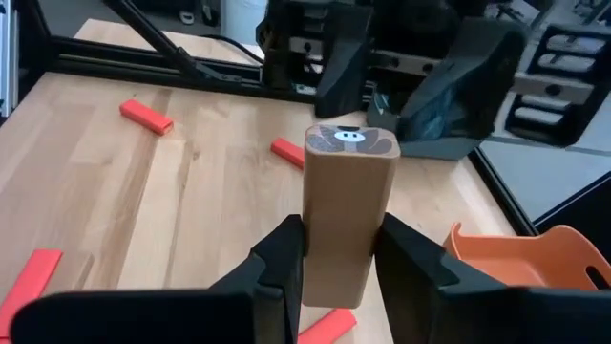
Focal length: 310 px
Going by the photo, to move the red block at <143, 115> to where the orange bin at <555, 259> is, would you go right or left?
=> right
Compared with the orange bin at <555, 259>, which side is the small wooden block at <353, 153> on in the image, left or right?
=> left
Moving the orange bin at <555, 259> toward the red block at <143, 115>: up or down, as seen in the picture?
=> up
